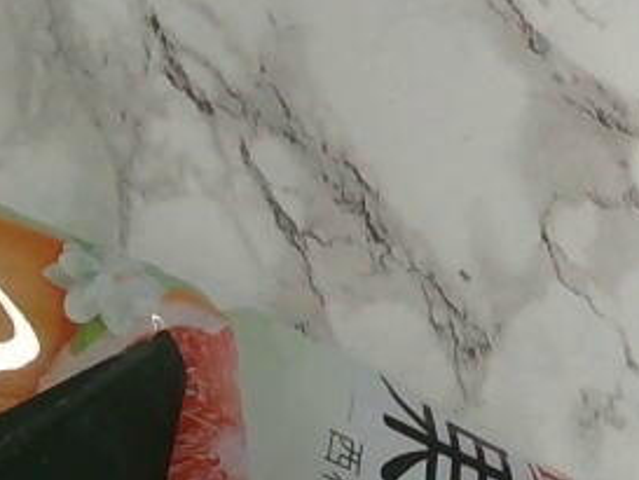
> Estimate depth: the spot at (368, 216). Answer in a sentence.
Seen from the camera, the spot at (368, 216) lies at a depth of 252 millimeters.
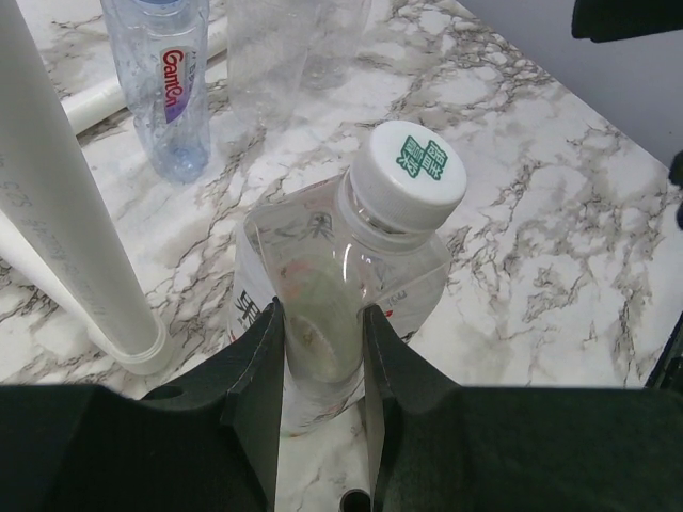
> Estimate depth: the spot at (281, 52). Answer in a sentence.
Seen from the camera, the spot at (281, 52) lies at a depth of 343 millimeters.
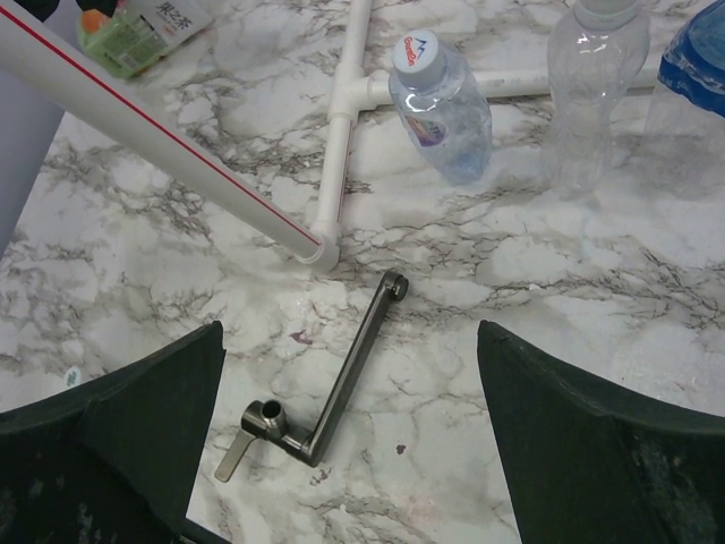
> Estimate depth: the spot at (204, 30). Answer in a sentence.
Seen from the camera, the spot at (204, 30) lies at a depth of 631 millimeters.
